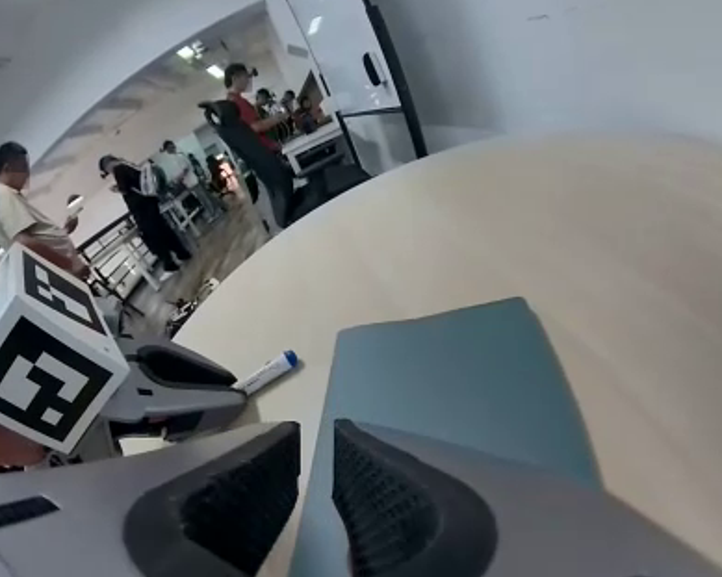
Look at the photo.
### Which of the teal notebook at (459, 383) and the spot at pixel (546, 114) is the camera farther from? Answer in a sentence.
Of the teal notebook at (459, 383) and the spot at pixel (546, 114), the one farther from the camera is the spot at pixel (546, 114).

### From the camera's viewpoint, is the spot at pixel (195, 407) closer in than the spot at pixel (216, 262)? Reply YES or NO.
YES

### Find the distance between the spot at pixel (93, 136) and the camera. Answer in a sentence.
From the lens, the spot at pixel (93, 136) is about 3165 millimeters away.

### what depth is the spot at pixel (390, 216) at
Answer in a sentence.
The camera is separated from the spot at pixel (390, 216) by 429 millimeters.

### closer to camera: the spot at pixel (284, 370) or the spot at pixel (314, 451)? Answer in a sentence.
Comparing how far the spot at pixel (284, 370) and the spot at pixel (314, 451) are from the camera, the nearer is the spot at pixel (314, 451).

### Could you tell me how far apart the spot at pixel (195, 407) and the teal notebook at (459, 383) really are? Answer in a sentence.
distance from the spot at pixel (195, 407) to the teal notebook at (459, 383) is roughly 183 millimeters

